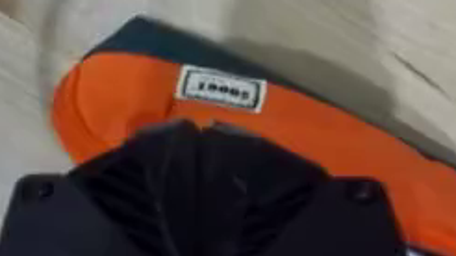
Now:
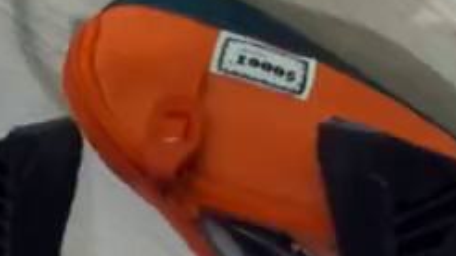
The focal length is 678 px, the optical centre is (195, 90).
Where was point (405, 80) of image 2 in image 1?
[351, 95]
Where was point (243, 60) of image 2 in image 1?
[203, 86]
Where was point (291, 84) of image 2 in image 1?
[246, 101]
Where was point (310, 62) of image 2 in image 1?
[261, 82]
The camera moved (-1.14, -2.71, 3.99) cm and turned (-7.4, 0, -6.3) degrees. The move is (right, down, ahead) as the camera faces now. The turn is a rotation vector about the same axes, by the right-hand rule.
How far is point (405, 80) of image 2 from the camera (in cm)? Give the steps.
In image 1: (351, 95)
Lens distortion: small
Corrected for the turn = (351, 95) rotated by (7.4, 0, 6.3) degrees = (355, 24)
Disparity in y = 24 − 80 = -56 px
Pixels from centre = 24 − 90 = -66 px
Depth = (focal length × move down − pixels from centre × move ahead) / disparity = (678 × (-2.71) − (-66) × 3.99) / (-56) = (-1837.38 − (-263.34)) / (-56) = -1574.04 / (-56) = 28.1 cm
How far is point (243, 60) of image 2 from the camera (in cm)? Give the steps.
In image 1: (203, 86)
Lens distortion: small
Corrected for the turn = (203, 86) rotated by (7.4, 0, 6.3) degrees = (208, -1)
Disparity in y = -1 − 60 = -61 px
Pixels from centre = -1 − 90 = -91 px
Depth = (focal length × move down − pixels from centre × move ahead) / disparity = (678 × (-2.71) − (-91) × 3.99) / (-61) = (-1837.38 − (-363.09)) / (-61) = -1474.29 / (-61) = 24.2 cm
